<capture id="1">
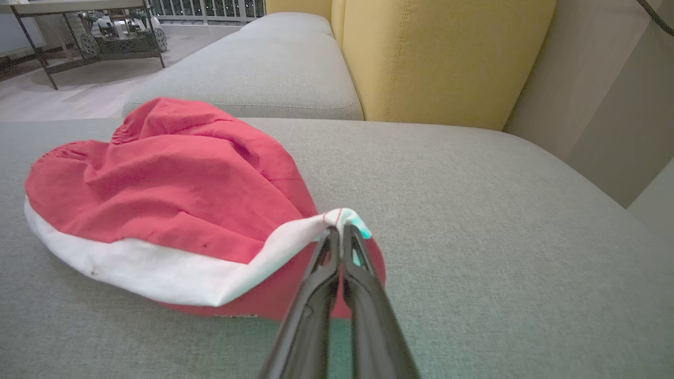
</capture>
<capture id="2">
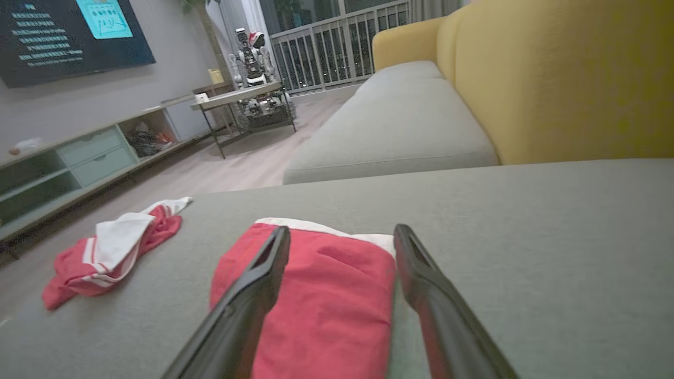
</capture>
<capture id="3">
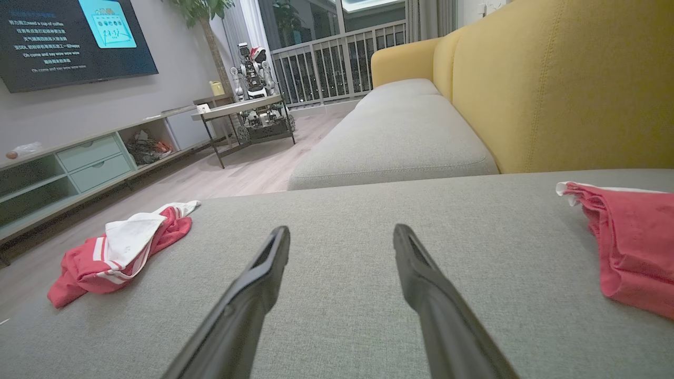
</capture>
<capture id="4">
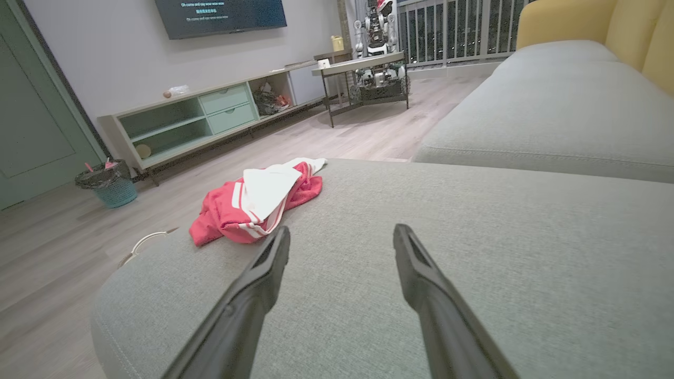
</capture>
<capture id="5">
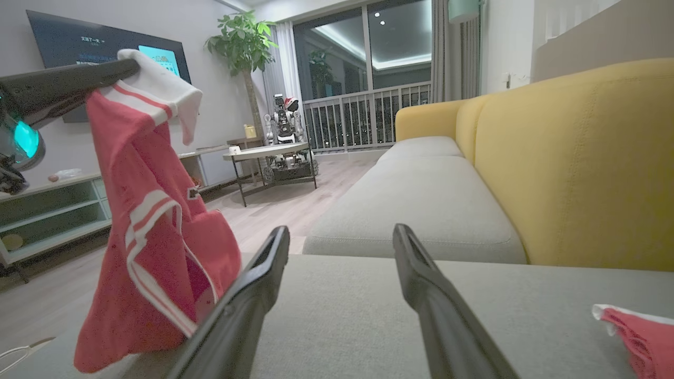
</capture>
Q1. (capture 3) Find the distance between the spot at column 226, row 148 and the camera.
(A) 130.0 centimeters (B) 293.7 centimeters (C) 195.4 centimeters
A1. (B) 293.7 centimeters

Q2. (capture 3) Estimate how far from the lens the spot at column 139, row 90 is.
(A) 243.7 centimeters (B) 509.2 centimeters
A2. (A) 243.7 centimeters

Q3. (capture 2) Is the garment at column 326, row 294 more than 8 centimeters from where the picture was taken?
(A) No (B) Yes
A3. (B) Yes

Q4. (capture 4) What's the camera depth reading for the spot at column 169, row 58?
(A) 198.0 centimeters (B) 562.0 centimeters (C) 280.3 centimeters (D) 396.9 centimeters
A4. (A) 198.0 centimeters

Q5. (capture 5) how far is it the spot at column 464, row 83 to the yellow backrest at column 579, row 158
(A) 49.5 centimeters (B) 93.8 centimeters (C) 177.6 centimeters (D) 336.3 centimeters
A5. (D) 336.3 centimeters

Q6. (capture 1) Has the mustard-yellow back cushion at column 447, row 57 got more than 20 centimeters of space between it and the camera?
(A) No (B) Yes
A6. (B) Yes

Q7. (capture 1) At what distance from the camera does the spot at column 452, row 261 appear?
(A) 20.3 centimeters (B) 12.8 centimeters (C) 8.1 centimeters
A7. (A) 20.3 centimeters

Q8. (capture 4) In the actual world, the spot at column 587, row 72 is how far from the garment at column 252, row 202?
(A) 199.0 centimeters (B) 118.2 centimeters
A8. (B) 118.2 centimeters

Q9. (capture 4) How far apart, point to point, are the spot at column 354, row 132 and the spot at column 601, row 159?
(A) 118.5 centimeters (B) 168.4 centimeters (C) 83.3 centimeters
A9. (B) 168.4 centimeters

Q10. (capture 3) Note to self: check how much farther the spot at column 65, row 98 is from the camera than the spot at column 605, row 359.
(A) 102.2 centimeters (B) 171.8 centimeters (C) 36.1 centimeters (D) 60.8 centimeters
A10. (B) 171.8 centimeters

